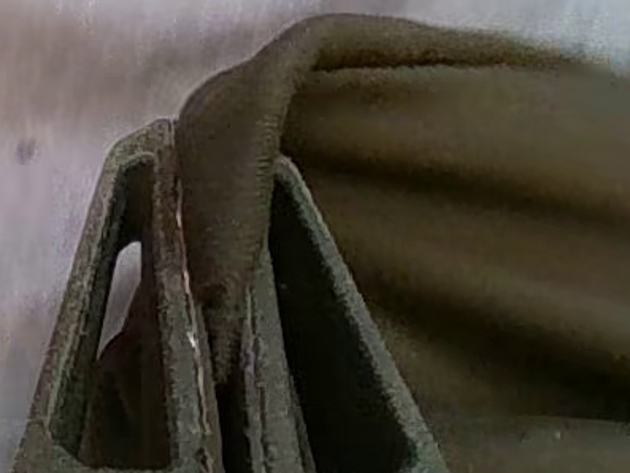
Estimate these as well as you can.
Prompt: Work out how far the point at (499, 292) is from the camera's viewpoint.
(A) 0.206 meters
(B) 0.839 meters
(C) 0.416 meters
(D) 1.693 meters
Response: (A)

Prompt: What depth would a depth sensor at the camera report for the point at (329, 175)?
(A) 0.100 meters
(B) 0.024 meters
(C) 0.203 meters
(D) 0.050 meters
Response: (C)

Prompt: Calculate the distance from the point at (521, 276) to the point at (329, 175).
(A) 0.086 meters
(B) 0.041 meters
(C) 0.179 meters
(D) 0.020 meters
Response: (B)

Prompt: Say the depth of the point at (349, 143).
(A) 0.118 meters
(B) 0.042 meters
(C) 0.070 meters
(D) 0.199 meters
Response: (D)

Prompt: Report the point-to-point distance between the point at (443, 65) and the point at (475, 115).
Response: 0.014 meters.

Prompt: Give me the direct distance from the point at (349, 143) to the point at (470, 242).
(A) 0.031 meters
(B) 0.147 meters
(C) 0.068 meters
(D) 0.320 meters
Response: (A)

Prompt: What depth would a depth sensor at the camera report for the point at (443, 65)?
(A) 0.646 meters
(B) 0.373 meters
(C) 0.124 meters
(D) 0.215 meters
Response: (D)

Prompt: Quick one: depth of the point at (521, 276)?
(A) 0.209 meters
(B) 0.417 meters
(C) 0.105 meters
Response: (A)

